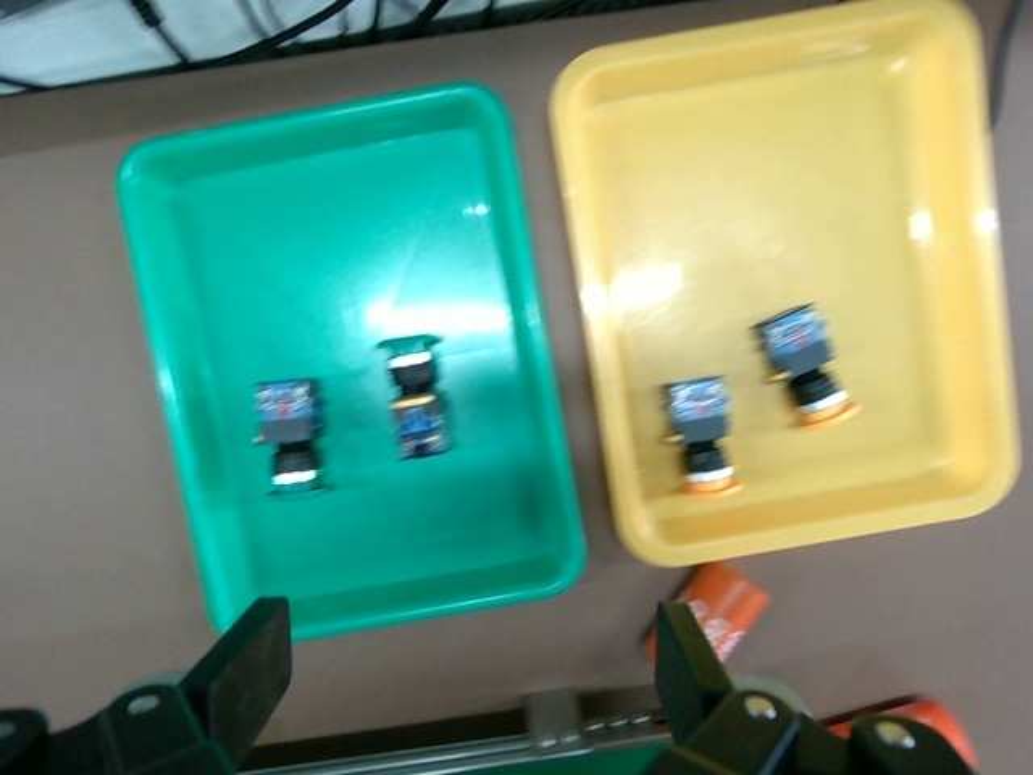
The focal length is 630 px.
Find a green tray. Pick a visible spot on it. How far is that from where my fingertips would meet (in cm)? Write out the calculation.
Where the fingertips would meet: at (479, 617), depth ≈ 16.4 cm
Green tray: at (313, 234), depth ≈ 42.1 cm
Ahead = object depth − fingertip depth = 42.1 − 16.4 = 25.7 cm
Right of the fingertips ≈ -12.9 cm
Down from the fingertips ≈ -16.5 cm
Distance = √(ahead² + right² + down²) = √(25.7² + (-12.9)² + (-16.5)²) = 33.2 cm
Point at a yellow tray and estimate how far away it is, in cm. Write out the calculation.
Pixel: (772, 165)
Opposite edges: (584, 313), (998, 247)
Apparent span = √((998 − 584)² + (313 − 247)²) = 419 px
Physical span ≈ 26.8 cm
Distance from the camera = focal length × physical span ÷ apparent span = 630 × 26.8 ÷ 419 = 40.3 cm
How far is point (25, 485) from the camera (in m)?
0.430
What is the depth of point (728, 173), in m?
0.417
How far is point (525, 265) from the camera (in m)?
0.401
